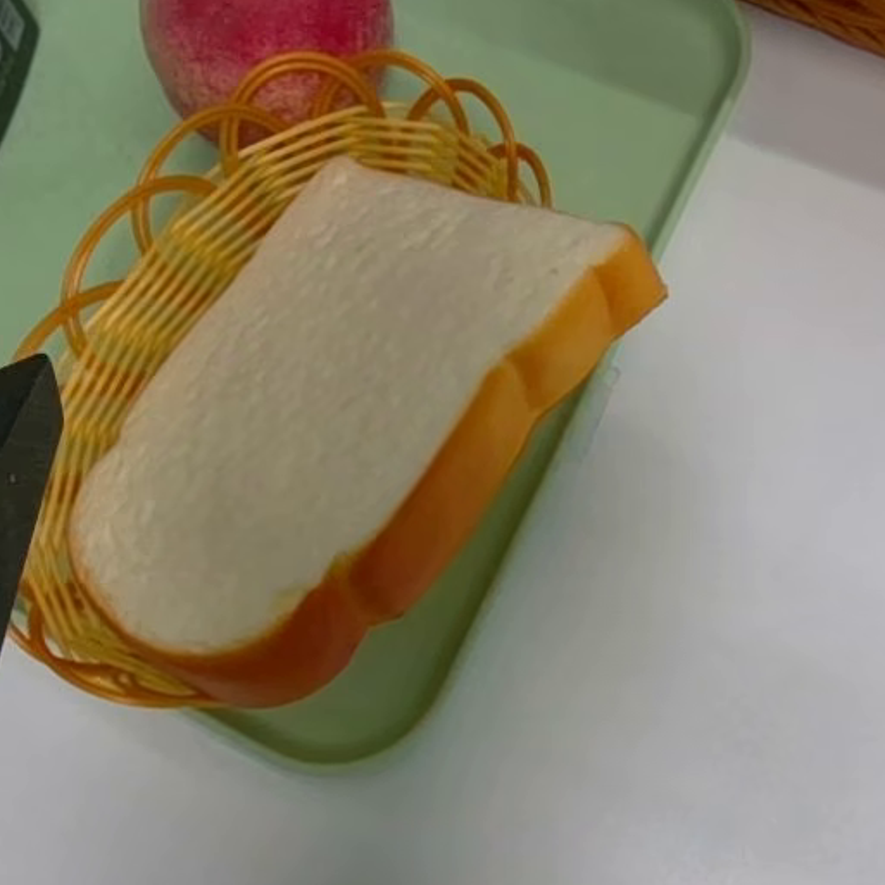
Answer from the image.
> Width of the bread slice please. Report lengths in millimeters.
The bread slice: about 128 millimeters.
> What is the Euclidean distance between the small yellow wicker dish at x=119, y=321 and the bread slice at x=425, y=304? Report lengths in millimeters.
It comes to 90 millimeters.
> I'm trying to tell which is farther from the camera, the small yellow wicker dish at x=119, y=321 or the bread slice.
The small yellow wicker dish is the more distant one.
